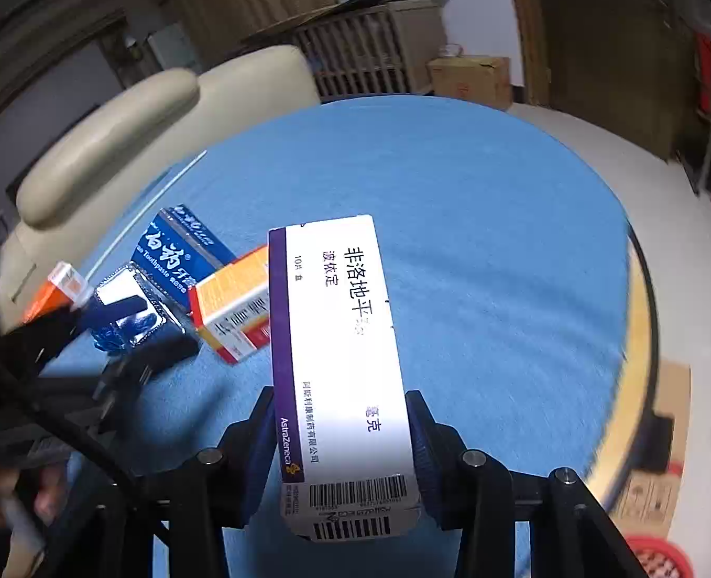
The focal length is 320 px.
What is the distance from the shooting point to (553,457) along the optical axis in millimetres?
131

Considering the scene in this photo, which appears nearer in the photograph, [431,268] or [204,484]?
[204,484]

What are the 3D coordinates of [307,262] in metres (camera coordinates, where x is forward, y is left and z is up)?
(0.129, 0.019, 0.011)

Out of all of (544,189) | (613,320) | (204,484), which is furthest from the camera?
(544,189)

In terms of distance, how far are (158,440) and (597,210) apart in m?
0.43

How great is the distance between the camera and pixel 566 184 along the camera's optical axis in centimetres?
26.8

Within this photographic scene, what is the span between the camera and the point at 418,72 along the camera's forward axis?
1676 millimetres

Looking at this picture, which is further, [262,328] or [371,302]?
[262,328]

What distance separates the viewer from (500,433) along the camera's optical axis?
0.15 metres

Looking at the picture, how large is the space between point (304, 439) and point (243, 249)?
0.874 ft

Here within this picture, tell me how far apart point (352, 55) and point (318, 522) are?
2286 millimetres

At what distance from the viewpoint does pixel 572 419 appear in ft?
0.46

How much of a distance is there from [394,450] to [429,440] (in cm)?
1.3

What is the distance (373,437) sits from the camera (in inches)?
3.61

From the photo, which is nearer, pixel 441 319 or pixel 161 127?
pixel 441 319

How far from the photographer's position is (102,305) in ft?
0.52

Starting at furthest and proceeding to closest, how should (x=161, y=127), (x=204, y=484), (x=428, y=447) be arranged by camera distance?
(x=161, y=127), (x=428, y=447), (x=204, y=484)

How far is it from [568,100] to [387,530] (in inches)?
100.62

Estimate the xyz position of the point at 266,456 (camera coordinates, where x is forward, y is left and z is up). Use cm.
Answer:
(8.5, 2.6, -5.0)

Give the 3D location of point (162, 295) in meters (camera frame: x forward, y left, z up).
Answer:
(0.241, 0.165, -0.003)

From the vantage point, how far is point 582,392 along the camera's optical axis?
0.482ft

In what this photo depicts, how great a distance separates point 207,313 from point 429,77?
2197 millimetres

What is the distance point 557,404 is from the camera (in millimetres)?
149
